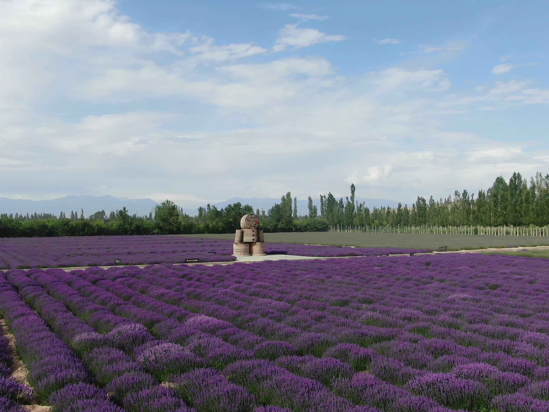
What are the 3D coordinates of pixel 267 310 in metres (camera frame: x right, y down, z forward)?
(-0.18, 2.71, 11.34)

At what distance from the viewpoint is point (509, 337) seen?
8.81 metres

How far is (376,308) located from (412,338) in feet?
10.2

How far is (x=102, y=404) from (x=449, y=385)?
15.0ft

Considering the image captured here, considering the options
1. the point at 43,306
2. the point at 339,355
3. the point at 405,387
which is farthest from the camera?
the point at 43,306

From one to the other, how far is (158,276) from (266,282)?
5013 mm

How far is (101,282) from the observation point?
1680cm

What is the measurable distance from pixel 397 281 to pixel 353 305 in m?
6.17

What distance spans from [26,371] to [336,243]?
4360 centimetres

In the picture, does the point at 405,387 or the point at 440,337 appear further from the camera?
the point at 440,337

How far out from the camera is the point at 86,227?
77.2m

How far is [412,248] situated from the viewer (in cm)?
3901

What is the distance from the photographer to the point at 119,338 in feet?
27.9

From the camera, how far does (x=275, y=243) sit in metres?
50.8

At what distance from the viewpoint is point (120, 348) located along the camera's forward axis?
8214mm

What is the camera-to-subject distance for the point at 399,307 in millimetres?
11987

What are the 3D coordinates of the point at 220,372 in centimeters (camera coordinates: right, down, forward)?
(-84, 258, 677)

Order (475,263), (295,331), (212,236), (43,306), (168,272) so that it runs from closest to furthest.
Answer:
1. (295,331)
2. (43,306)
3. (168,272)
4. (475,263)
5. (212,236)

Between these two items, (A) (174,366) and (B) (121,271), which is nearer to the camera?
(A) (174,366)

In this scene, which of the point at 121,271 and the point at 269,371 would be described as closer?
the point at 269,371

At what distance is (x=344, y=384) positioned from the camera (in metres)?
6.12

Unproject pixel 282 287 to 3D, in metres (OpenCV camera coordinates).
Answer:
(0.27, 2.89, 15.39)

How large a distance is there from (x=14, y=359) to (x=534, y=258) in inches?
1178
